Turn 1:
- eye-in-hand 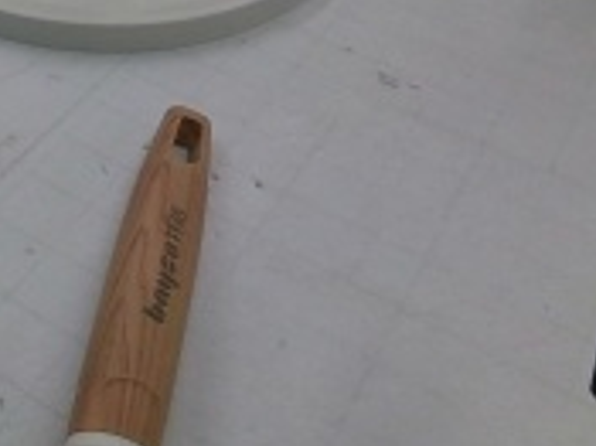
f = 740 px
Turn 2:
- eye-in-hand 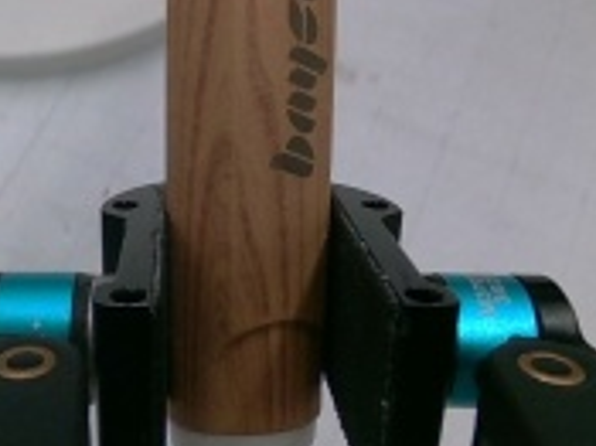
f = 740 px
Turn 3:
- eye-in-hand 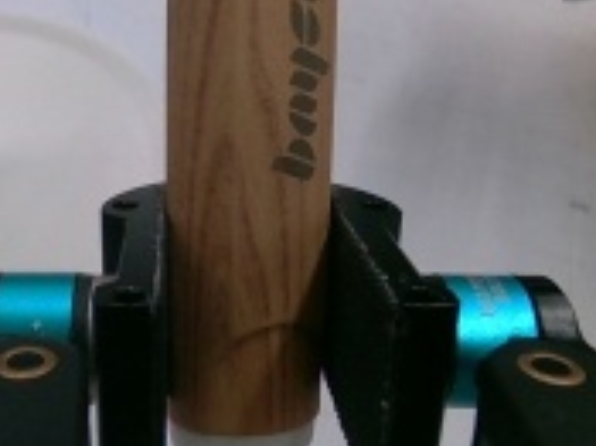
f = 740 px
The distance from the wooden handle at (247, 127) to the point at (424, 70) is 14.9 in.
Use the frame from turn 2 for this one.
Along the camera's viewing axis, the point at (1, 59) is 9.4 in out.
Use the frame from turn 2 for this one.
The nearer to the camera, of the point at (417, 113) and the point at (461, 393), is the point at (461, 393).
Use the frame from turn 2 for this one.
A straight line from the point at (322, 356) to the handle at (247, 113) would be 1.1 in long.
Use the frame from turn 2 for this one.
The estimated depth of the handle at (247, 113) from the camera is 3.1 in.
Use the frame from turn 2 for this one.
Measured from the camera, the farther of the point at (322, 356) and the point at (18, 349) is the point at (322, 356).
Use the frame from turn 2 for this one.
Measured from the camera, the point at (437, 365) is 2.8 in away.
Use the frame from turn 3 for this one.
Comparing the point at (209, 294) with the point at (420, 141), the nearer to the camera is the point at (209, 294).
